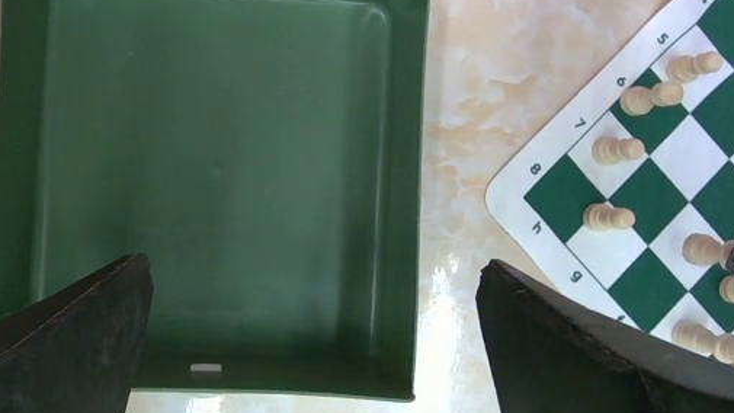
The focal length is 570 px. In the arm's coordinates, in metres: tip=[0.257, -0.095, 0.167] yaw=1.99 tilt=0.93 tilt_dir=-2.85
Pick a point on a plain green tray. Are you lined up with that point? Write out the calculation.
Plain green tray: at (210, 92)
Going straight down, the gripper lands at: (268, 253)
Gap right in the picture ≈ -0.030 m
Gap up in the picture ≈ 0.085 m
Picture right, in the arm's axes = (cos(yaw), sin(yaw)) = (cos(1.99), sin(1.99)) = (-0.407, 0.913)
Picture up, in the arm's axes = (-sin(yaw), cos(yaw)) = (-0.913, -0.407)
Move = gap right × picture right + gap up × picture up = -0.030 × (-0.407, 0.913) + 0.085 × (-0.913, -0.407) = (-0.065, -0.062) m
Target = tip + move = (0.257, -0.095) + (-0.065, -0.062) = (0.192, -0.157) m
Distance to move = √((-0.065)² + (-0.062)²) = 0.090 m
Lined up (within 0.02 m)? 0.090 ≥ 0.02, so no
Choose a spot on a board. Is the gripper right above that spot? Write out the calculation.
Board: at (698, 182)
Going straight down, the gripper lands at: (268, 253)
Gap right in the picture ≈ 0.253 m
Gap up in the picture ≈ 0.039 m
Picture right, in the arm's axes = (cos(yaw), sin(yaw)) = (cos(1.99), sin(1.99)) = (-0.407, 0.913)
Picture up, in the arm's axes = (-sin(yaw), cos(yaw)) = (-0.913, -0.407)
Move = gap right × picture right + gap up × picture up = 0.253 × (-0.407, 0.913) + 0.039 × (-0.913, -0.407) = (-0.139, 0.215) m
Target = tip + move = (0.257, -0.095) + (-0.139, 0.215) = (0.118, 0.120) m
Distance to move = √((-0.139)² + 0.215²) = 0.256 m
Lined up (within 0.02 m)? 0.256 ≥ 0.02, so no
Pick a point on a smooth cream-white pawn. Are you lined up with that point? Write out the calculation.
Smooth cream-white pawn: at (685, 69)
Going straight down, the gripper lands at: (268, 253)
Gap right in the picture ≈ 0.236 m
Gap up in the picture ≈ 0.102 m
Picture right, in the arm's axes = (cos(yaw), sin(yaw)) = (cos(1.99), sin(1.99)) = (-0.407, 0.913)
Picture up, in the arm's axes = (-sin(yaw), cos(yaw)) = (-0.913, -0.407)
Move = gap right × picture right + gap up × picture up = 0.236 × (-0.407, 0.913) + 0.102 × (-0.913, -0.407) = (-0.189, 0.174) m
Target = tip + move = (0.257, -0.095) + (-0.189, 0.174) = (0.068, 0.079) m
Distance to move = √((-0.189)² + 0.174²) = 0.257 m
Lined up (within 0.02 m)? 0.257 ≥ 0.02, so no
